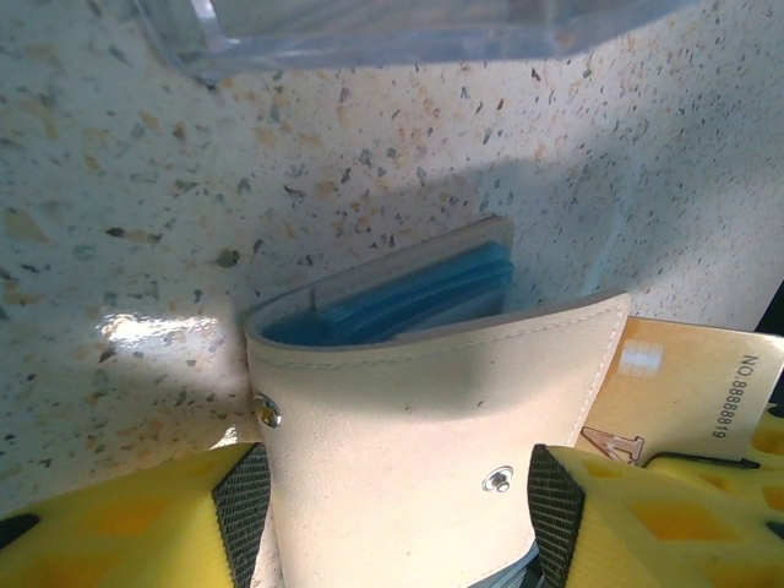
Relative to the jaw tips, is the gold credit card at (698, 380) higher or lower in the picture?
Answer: higher
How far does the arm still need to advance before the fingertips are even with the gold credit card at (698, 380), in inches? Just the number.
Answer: 0.9
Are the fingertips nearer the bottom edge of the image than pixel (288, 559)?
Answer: no
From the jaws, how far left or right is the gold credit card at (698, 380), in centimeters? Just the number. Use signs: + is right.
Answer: +7.0
